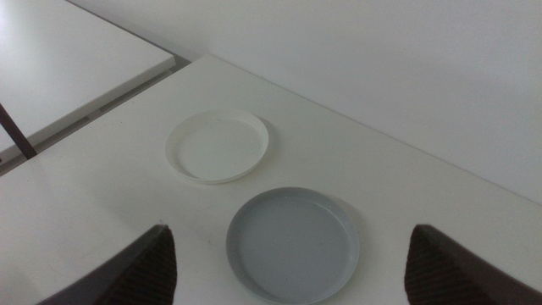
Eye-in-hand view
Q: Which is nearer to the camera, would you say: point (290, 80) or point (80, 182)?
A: point (80, 182)
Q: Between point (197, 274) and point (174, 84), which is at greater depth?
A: point (174, 84)
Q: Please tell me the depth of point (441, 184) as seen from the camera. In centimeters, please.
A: 62.3cm
